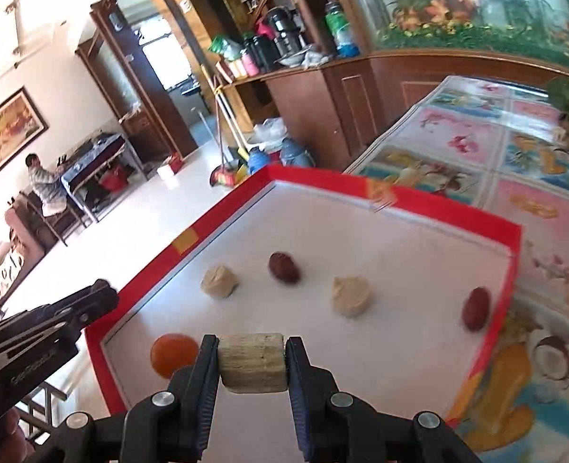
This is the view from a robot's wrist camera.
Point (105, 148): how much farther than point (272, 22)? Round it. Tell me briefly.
The distance from the camera to point (105, 148) exceeds that to point (272, 22) by 5 feet.
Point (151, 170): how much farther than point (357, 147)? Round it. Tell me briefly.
The distance from the camera to point (151, 170) exceeds that to point (357, 147) by 7 feet.
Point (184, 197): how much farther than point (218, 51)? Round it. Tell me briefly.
The distance from the camera to point (184, 197) exceeds that to point (218, 51) by 3 feet.
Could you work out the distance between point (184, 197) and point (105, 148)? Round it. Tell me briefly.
Straight-line distance, point (184, 197) to point (105, 148): 5 feet.
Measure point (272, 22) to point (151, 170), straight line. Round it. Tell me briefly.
The segment joining point (272, 22) and point (151, 170) has a length of 9 feet.
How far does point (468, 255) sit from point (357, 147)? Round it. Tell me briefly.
From point (357, 147) to point (468, 255) it is 5 feet.
